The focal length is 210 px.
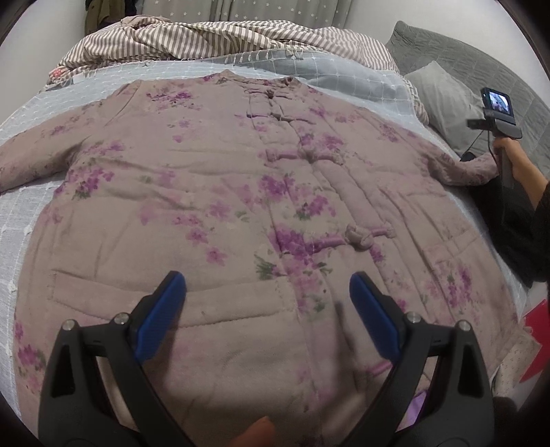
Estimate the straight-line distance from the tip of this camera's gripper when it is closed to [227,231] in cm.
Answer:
3.7

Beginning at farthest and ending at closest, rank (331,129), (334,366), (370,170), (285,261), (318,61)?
(318,61)
(331,129)
(370,170)
(285,261)
(334,366)

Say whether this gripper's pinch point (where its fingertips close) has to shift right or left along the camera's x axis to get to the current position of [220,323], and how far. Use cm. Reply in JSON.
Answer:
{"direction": "left", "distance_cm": 2.5}

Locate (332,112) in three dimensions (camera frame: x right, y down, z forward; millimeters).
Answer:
(122, -200, 354)

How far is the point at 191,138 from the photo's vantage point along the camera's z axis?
0.198 m

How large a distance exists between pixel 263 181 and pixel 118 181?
0.406ft

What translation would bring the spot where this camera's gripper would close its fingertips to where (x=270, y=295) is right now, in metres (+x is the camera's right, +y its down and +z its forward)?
(0.001, 0.009, -0.016)

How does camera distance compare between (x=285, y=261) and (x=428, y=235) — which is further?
(x=428, y=235)

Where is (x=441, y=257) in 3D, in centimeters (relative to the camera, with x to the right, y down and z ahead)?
(18.7, 4.2, 16.8)

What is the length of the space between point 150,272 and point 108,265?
0.029 metres

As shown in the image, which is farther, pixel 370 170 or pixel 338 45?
pixel 338 45

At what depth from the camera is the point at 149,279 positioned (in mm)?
102

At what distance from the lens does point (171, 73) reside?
0.461 metres

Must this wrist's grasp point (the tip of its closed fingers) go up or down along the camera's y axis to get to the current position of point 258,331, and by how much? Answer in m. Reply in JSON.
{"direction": "down", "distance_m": 0.026}

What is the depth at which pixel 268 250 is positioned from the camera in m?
0.132

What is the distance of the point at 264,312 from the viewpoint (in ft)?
0.353

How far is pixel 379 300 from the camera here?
8.1 cm

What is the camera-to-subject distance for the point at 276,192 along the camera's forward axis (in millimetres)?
172

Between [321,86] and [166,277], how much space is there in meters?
0.780

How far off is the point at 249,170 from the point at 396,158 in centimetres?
25.4

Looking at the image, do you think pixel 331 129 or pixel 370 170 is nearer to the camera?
pixel 370 170

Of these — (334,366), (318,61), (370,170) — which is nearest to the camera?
(334,366)

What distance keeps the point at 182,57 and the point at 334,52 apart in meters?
0.601

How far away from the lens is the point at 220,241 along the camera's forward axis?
127 millimetres

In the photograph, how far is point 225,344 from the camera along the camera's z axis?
0.093m

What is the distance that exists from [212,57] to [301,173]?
0.719 m

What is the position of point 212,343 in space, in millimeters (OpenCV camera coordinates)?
(-29, 64, 91)
